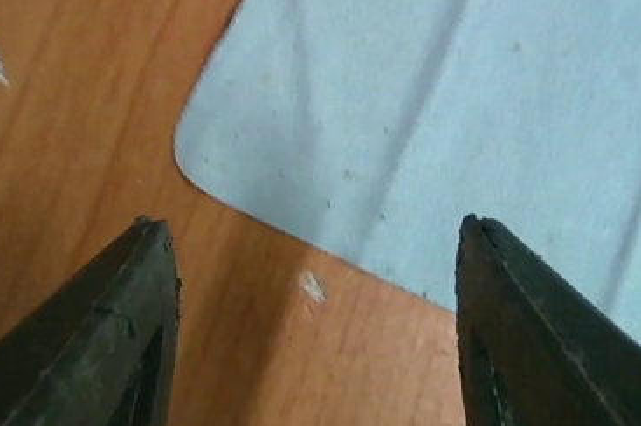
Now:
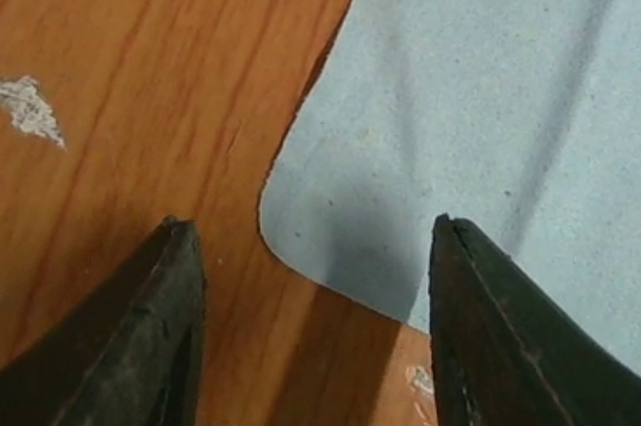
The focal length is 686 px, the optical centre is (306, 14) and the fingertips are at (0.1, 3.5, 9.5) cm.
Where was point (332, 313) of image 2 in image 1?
[234, 227]
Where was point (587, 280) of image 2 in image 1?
[452, 203]
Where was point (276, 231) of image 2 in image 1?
[189, 158]
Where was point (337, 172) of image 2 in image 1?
[242, 109]
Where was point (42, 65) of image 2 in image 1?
out of view
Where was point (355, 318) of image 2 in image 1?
[253, 232]
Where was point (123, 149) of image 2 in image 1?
[58, 87]
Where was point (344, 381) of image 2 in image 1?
[244, 284]
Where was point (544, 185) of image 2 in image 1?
[417, 124]
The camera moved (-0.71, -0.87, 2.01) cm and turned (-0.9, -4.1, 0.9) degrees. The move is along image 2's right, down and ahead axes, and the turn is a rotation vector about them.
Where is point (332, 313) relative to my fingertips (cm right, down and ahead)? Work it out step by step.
In image 1: (234, 227)
Lens distortion: small
Corrected for the turn = (234, 227) rotated by (0.9, 4.1, -0.9) degrees = (287, 215)
Parallax in y = 215 - 313 = -98 px
Pixels from centre = 215 - 14 = 201 px
Depth = (focal length * move down - pixels from centre * move ahead) / parallax = (686 * (-0.87) - 201 * 2.01) / (-98) = (-596.82 - 404.01) / (-98) = -1000.83 / (-98) = 10.2 cm
Right of the camera = (x - centre x) * depth / focal length = (332 - 306) * 10.2 / 686 = 0.4 cm
Down from the camera = (y - centre y) * depth / focal length = (313 - 14) * 10.2 / 686 = 4.4 cm
From the fingertips = (right, down, depth) - fingertips = (0.4, 4.4, 10.2) - (0.1, 3.5, 9.5) = (0.3, 0.9, 0.7) cm
Between the fingers? maybe
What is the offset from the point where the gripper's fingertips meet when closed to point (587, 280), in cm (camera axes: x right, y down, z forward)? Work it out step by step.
In image 1: (452, 203)
Lens distortion: small
Corrected for the turn = (452, 203) rotated by (0.9, 4.1, -0.9) degrees = (506, 192)
Parallax in y = 192 - 280 = -88 px
Pixels from centre = 192 - 14 = 178 px
Depth = (focal length * move down - pixels from centre * move ahead) / parallax = (686 * (-0.87) - 178 * 2.01) / (-88) = (-596.82 - 357.78) / (-88) = -954.6 / (-88) = 10.8 cm
Right of the camera = (x - centre x) * depth / focal length = (587 - 306) * 10.8 / 686 = 4.4 cm
Down from the camera = (y - centre y) * depth / focal length = (280 - 14) * 10.8 / 686 = 4.2 cm
From the fingertips = (right, down, depth) - fingertips = (4.4, 4.2, 10.8) - (0.1, 3.5, 9.5) = (4.3, 0.7, 1.3) cm
Between the fingers? maybe
